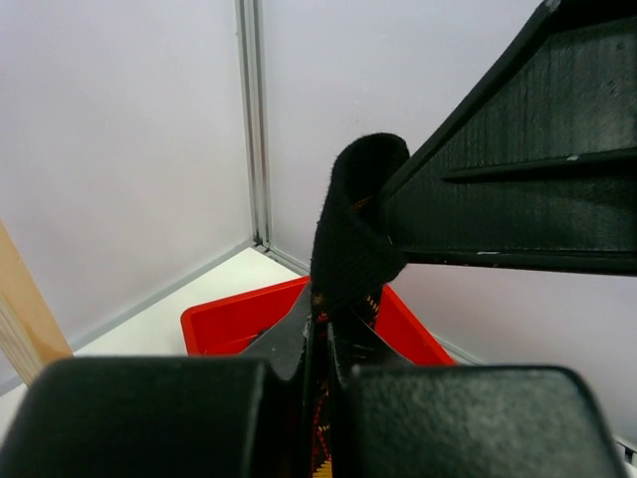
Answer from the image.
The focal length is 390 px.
How far off is the surface at [16, 336] from whoever took this picture in m?
0.215 m.
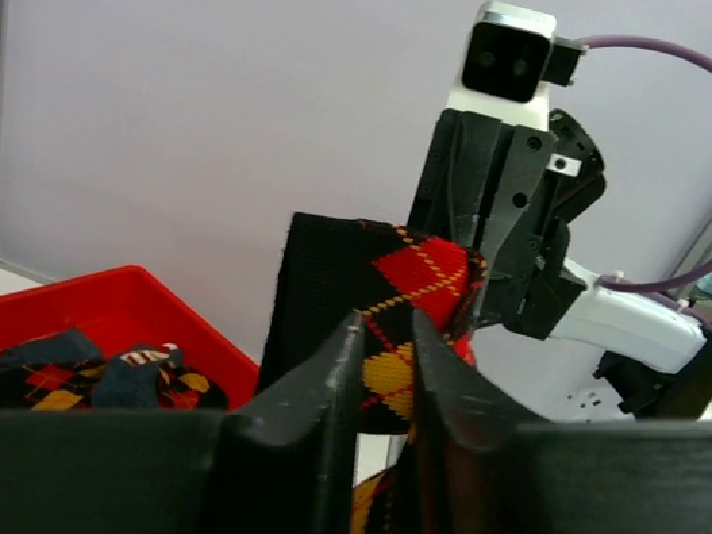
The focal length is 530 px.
How far off is the surface at [3, 352] from whoever took this picture in m?
0.667 m.
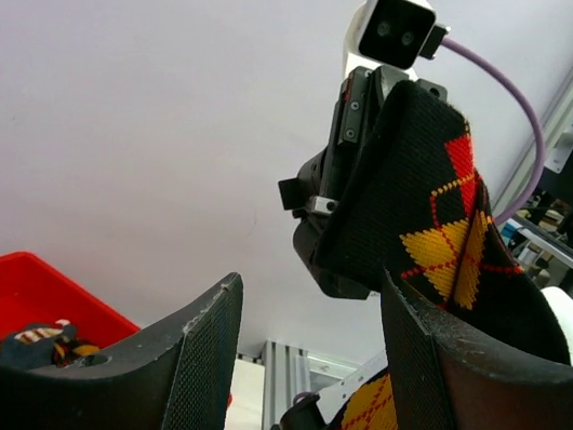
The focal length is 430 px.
How far off is the surface at [437, 263] from whoever took this picture in m?
0.148 m.
